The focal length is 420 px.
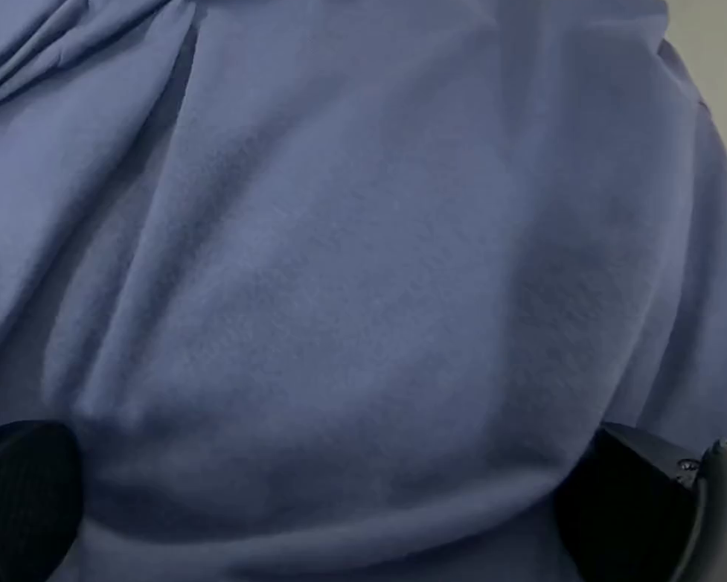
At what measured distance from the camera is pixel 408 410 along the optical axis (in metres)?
0.083

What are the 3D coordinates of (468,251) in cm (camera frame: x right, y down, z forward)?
(2.3, -0.8, 9.2)

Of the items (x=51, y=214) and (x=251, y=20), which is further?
(x=251, y=20)

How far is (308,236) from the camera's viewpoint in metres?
0.088

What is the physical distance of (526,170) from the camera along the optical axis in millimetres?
99

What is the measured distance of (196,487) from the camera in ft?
0.255

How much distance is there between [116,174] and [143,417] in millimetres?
60

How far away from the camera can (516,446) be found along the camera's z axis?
81 millimetres

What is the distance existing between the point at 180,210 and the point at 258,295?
2.6 cm

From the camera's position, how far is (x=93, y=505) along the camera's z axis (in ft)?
0.244

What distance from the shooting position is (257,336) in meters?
0.083

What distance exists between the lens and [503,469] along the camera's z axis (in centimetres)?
8.0

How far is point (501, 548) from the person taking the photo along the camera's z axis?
80mm

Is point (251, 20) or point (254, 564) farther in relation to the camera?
point (251, 20)

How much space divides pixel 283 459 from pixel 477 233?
6.4 cm

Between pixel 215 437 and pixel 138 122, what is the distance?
77mm

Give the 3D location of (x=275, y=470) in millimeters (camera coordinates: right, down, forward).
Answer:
(-17, 37, 80)

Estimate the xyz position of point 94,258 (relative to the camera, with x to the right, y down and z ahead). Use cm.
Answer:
(-6.3, -0.6, 8.6)

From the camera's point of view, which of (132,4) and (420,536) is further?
(132,4)

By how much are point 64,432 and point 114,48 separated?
0.352 feet
